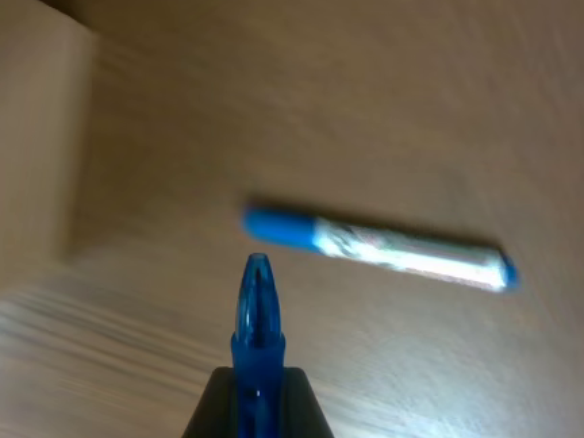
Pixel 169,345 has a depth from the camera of 25.5 centimetres.
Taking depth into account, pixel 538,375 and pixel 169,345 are 21.1 centimetres apart.
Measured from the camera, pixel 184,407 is 26.2 centimetres away.
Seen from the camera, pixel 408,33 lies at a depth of 22.3 centimetres.
